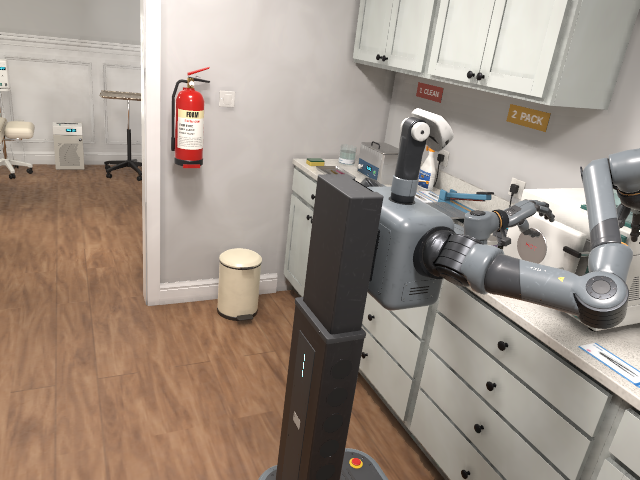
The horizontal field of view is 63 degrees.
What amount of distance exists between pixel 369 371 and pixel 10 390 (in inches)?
64.23

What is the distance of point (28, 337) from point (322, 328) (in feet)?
6.873

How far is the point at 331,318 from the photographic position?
1.281 m

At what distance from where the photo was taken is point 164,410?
234.3cm

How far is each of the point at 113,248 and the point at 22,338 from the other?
1.209 metres

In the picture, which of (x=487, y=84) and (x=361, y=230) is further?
(x=487, y=84)

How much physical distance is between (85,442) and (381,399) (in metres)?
1.339

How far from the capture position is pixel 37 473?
195.7cm

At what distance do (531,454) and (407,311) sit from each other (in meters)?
0.728

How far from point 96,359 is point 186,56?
63.41 inches

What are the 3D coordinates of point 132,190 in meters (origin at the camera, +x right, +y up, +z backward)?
(-1.825, 0.482, -5.086)

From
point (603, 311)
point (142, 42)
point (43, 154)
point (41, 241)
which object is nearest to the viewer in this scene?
point (603, 311)

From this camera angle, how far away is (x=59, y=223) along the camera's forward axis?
413.9cm

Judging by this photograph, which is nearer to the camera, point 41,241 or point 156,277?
point 156,277

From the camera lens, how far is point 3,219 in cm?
408.4

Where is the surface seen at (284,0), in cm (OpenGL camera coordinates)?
(-19.0, 128.4, -280.2)

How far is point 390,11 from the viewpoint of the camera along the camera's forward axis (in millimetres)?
2682

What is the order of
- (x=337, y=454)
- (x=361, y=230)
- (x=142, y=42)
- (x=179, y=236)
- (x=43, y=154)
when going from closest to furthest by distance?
(x=361, y=230) < (x=337, y=454) < (x=142, y=42) < (x=179, y=236) < (x=43, y=154)

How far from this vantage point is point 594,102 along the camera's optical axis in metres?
1.945

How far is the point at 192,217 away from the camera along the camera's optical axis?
3061mm

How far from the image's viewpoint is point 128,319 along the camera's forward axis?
9.803 ft

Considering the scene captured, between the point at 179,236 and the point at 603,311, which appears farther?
the point at 179,236

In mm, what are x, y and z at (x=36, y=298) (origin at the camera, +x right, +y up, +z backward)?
(-1671, -345, -3080)
